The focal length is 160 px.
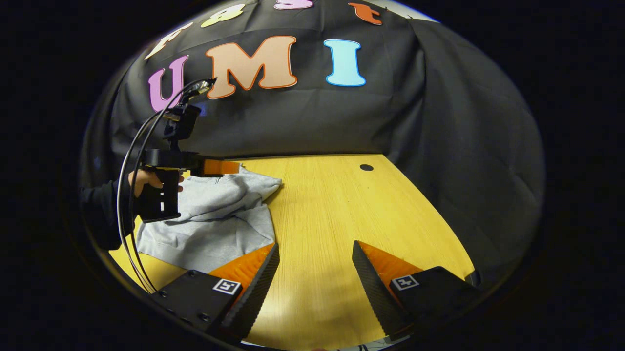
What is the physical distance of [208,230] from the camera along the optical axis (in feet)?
0.992

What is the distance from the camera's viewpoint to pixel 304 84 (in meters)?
0.513

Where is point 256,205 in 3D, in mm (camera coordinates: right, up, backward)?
(-144, -76, -374)

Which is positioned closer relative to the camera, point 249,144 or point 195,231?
point 195,231

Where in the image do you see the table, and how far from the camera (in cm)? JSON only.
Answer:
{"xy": [342, 214], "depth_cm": 38.1}

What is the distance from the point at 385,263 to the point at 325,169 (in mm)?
518

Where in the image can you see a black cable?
(132,195)

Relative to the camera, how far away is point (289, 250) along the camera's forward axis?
0.288 meters

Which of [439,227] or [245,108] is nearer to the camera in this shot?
[439,227]

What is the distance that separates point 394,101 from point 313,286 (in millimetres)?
814

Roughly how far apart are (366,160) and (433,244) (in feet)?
1.633

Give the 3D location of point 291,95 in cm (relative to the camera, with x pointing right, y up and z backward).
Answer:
(-8.6, 37.5, -53.5)

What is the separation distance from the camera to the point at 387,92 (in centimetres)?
54.6

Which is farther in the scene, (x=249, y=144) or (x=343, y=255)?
(x=249, y=144)

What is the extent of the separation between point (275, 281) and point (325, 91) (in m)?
0.696

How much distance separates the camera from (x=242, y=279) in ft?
0.248

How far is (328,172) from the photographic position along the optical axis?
22.62 inches

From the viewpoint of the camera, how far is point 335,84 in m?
0.521

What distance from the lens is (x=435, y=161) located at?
0.620 metres
